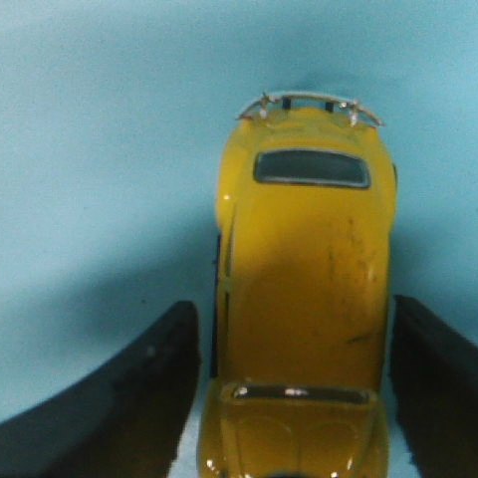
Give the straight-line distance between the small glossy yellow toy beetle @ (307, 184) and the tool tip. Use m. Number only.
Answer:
0.042
